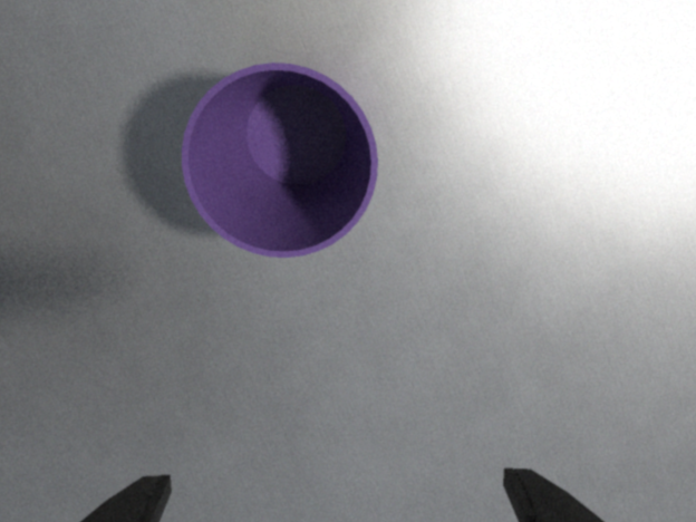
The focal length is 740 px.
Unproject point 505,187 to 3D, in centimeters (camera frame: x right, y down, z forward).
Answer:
(8.9, -4.1, 41.7)

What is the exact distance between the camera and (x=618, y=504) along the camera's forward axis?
1.573ft

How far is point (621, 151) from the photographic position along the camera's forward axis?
0.409 m

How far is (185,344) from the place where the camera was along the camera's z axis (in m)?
0.450

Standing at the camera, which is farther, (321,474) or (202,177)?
(321,474)

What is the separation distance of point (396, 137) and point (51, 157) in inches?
7.57

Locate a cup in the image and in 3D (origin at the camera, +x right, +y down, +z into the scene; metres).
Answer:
(279, 160), at (-0.038, -0.056, 0.410)

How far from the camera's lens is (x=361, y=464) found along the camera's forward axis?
474mm

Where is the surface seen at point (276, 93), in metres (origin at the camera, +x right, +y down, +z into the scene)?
(-0.039, -0.090, 0.399)

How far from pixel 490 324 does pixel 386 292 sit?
6.6 centimetres

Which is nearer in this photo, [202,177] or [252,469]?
[202,177]

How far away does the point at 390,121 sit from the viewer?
406 mm

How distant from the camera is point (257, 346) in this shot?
1.475 ft

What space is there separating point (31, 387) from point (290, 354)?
162 millimetres

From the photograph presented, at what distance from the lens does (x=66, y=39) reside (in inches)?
15.62

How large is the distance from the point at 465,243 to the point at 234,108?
0.500 feet

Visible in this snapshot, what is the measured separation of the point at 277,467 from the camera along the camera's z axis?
0.475 meters

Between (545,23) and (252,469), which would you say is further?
(252,469)
